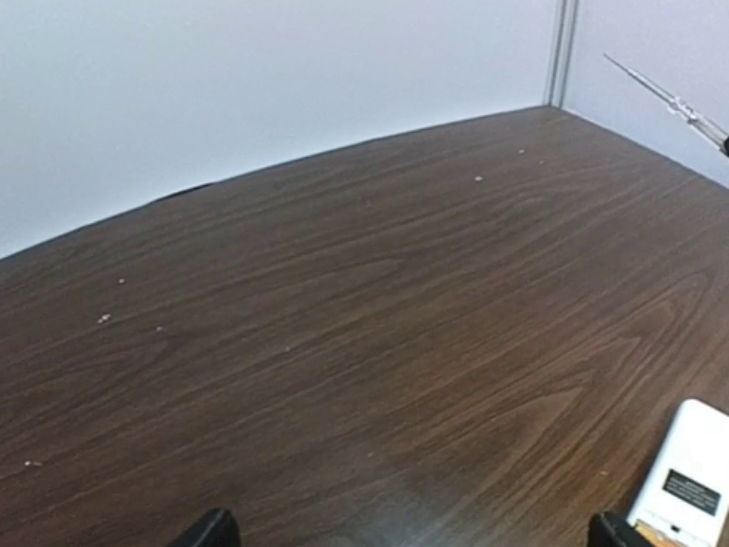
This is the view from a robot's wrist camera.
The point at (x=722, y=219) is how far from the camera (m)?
0.49 m
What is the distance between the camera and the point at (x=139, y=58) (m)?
0.47 m
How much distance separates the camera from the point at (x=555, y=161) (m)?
0.60 m
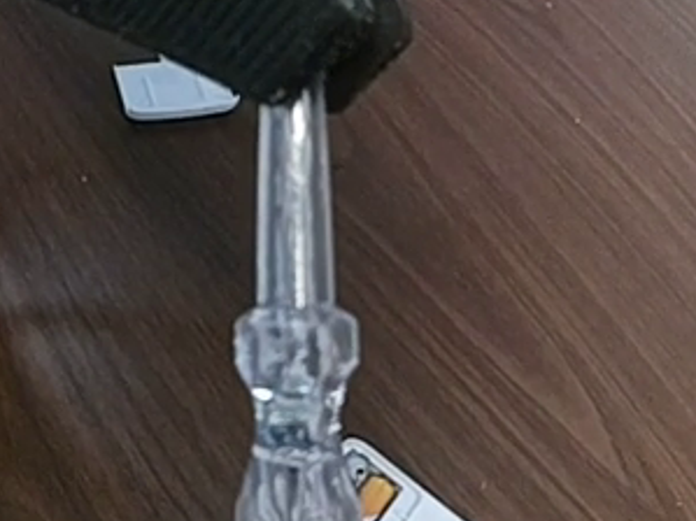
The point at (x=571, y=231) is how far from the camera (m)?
0.37 m
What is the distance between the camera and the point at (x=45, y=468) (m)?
0.23 m
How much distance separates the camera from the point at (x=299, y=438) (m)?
0.08 m
